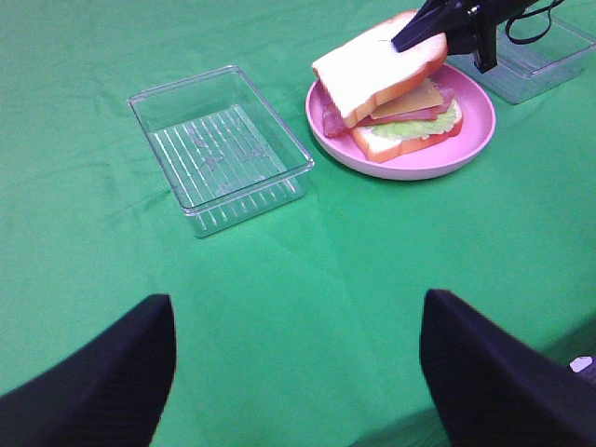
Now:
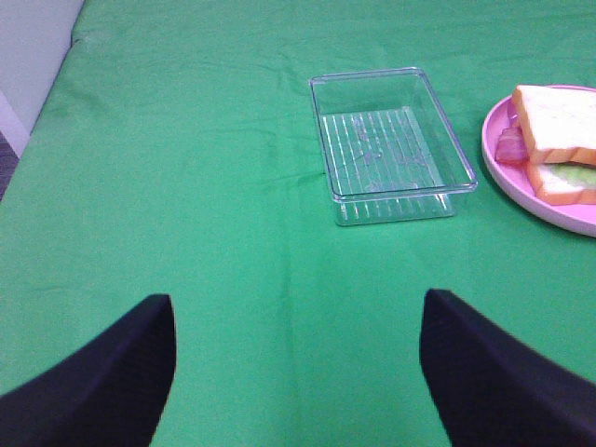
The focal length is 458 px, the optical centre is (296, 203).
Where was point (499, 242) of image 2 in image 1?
[348, 208]
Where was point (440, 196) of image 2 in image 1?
[287, 180]
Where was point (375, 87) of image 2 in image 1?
[198, 92]
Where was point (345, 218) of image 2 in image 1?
[204, 228]
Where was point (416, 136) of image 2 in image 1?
[251, 130]
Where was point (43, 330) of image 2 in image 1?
out of view
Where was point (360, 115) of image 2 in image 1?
[192, 122]
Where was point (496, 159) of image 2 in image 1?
[325, 135]
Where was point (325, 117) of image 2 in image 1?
[156, 134]
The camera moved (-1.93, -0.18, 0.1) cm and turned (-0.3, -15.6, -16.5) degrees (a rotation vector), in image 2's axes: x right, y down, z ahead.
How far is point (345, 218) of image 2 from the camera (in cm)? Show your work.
In image 1: (204, 228)
Lens distortion: small
Corrected for the turn = (204, 228) rotated by (0.3, 15.6, 16.5) degrees = (325, 216)
Shift in x = 325 - 345 = -20 px
Pixels from centre = 325 - 296 = 29 px
Depth = (focal length * move right - pixels from centre * move ahead) / shift = (458 * (-1.93) - 29 * 0.1) / (-20) = (-883.94 - 2.9) / (-20) = -886.84 / (-20) = 44.3 cm
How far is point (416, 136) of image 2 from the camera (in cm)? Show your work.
In image 1: (251, 130)
Lens distortion: small
Corrected for the turn = (251, 130) rotated by (0.3, 15.6, 16.5) degrees = (399, 135)
Shift in x = 399 - 416 = -17 px
Pixels from centre = 399 - 296 = 103 px
Depth = (focal length * move right - pixels from centre * move ahead) / shift = (458 * (-1.93) - 103 * 0.1) / (-17) = (-883.94 - 10.3) / (-17) = -894.24 / (-17) = 52.6 cm
